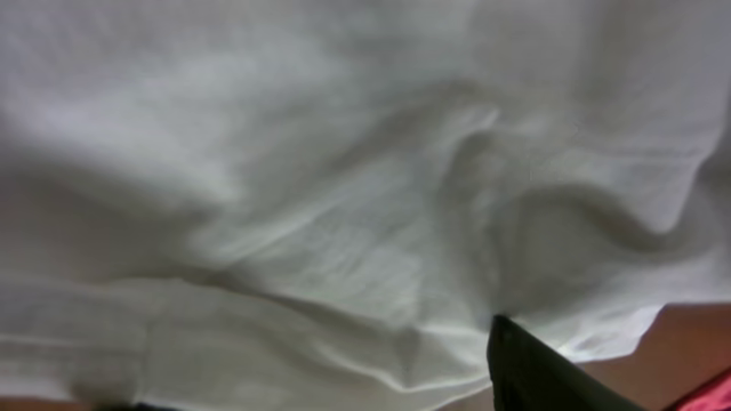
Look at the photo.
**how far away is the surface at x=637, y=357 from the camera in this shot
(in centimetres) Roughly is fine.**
21 centimetres

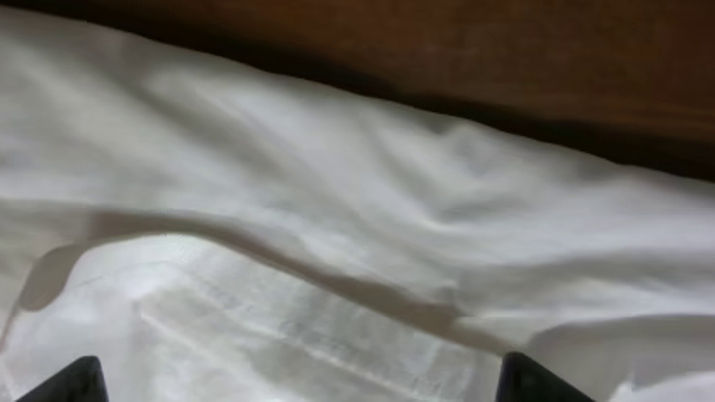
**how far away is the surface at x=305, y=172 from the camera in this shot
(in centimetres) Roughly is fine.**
17 centimetres

